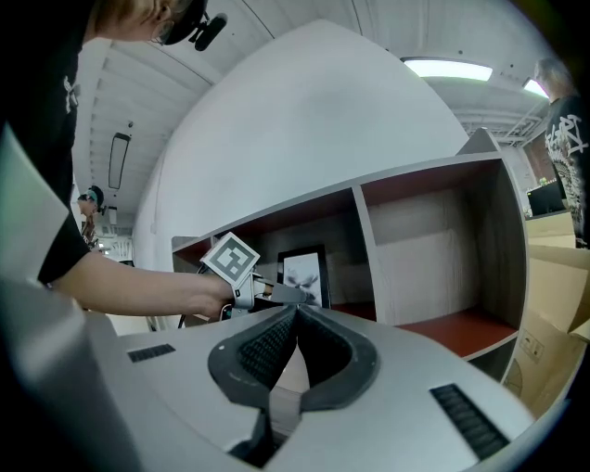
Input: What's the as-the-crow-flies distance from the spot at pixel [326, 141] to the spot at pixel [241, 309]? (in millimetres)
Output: 419 mm
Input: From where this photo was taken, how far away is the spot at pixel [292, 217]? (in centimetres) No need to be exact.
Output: 28 cm
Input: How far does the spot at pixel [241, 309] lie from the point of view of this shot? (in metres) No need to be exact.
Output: 0.20 m
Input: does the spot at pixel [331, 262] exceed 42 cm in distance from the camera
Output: no
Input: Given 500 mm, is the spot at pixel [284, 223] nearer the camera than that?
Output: yes
